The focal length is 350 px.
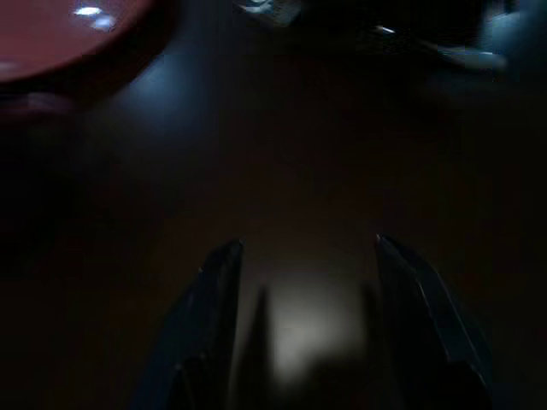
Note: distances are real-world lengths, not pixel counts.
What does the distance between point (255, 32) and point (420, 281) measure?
21.9 centimetres

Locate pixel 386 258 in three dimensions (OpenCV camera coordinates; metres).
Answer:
(0.030, 0.015, 0.097)

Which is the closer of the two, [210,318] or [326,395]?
[210,318]

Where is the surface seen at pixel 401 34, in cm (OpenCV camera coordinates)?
(7.6, -10.4, 21.4)

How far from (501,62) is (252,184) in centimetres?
16.6

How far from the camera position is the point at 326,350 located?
0.469 feet

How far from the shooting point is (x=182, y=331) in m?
0.070

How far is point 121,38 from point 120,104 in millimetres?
59

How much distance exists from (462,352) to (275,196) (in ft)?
0.421

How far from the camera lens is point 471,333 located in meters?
0.068

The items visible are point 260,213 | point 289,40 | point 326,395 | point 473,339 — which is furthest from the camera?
point 289,40

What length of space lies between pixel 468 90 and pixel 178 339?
8.25 inches

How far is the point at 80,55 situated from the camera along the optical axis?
225 mm

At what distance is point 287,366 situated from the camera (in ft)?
0.462

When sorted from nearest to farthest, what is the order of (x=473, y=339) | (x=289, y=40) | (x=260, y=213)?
(x=473, y=339)
(x=260, y=213)
(x=289, y=40)

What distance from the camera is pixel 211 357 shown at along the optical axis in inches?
2.67

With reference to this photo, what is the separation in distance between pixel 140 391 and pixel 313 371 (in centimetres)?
9.4

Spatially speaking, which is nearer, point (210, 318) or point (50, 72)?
point (210, 318)

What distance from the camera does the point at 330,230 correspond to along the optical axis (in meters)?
0.170

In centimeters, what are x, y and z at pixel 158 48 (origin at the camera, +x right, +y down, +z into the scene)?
(-8.3, -11.0, 24.5)

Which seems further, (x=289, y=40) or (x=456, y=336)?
(x=289, y=40)

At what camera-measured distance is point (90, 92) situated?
0.226 m

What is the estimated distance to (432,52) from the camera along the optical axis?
21.3 centimetres
